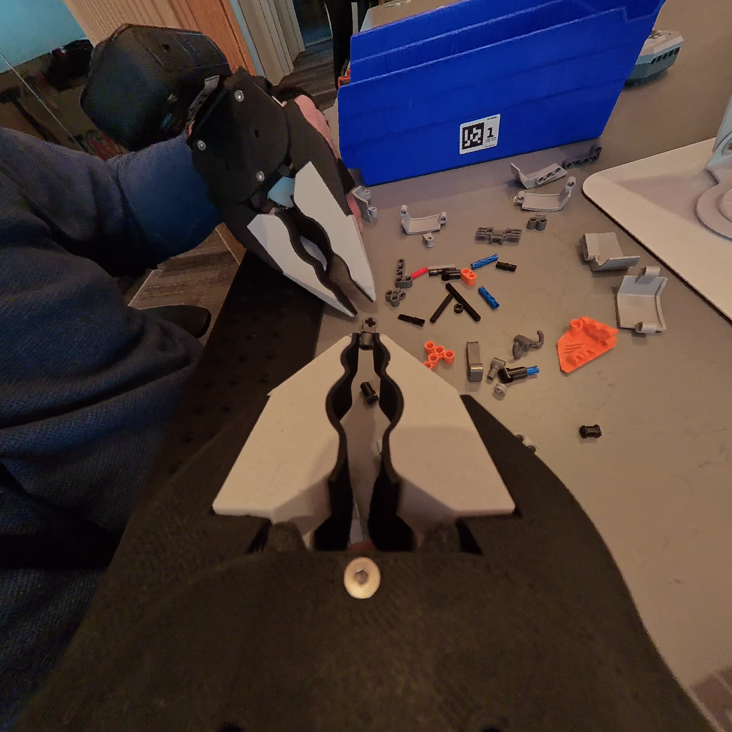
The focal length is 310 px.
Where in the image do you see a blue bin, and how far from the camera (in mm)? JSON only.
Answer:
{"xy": [475, 91], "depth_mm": 299}

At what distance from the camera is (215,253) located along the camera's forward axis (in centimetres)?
191.7

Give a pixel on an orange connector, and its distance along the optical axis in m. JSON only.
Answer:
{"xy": [437, 353], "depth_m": 0.221}

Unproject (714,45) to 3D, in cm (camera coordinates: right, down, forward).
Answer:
(44.5, -41.0, 39.2)

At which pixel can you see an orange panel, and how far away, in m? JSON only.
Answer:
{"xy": [584, 344], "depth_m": 0.207}

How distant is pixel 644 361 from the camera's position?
0.632 feet

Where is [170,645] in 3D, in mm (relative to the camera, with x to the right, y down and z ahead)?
(-27, 39, 42)

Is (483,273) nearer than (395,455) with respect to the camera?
No

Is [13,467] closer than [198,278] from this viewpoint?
Yes

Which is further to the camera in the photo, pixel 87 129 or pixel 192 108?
pixel 87 129

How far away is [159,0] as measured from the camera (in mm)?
425

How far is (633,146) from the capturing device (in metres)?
0.315

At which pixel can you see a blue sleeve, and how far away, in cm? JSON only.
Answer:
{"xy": [164, 202], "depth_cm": 32.9}

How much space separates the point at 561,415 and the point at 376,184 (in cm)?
34.6

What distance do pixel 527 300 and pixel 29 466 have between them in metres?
0.334

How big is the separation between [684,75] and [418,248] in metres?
0.410

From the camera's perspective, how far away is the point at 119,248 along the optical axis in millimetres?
338

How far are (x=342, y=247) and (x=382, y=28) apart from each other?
39.9cm

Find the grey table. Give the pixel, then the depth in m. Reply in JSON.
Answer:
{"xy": [594, 495], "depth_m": 0.160}

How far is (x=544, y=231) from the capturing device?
0.276m

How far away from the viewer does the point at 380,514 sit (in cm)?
17.8

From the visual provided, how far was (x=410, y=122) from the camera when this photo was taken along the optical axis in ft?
1.060
